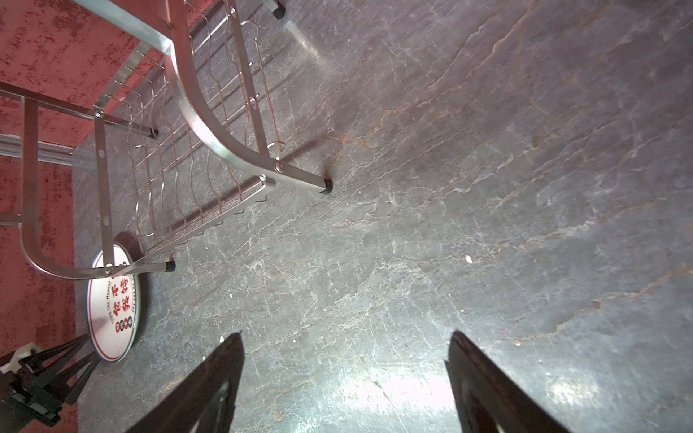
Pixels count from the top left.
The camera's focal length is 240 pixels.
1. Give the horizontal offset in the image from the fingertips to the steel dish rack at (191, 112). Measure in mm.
Should be 93 millimetres to the left.
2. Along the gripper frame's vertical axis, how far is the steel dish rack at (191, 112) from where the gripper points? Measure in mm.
It's 73 millimetres up.
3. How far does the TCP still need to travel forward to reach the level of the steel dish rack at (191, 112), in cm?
Approx. 9.4 centimetres.
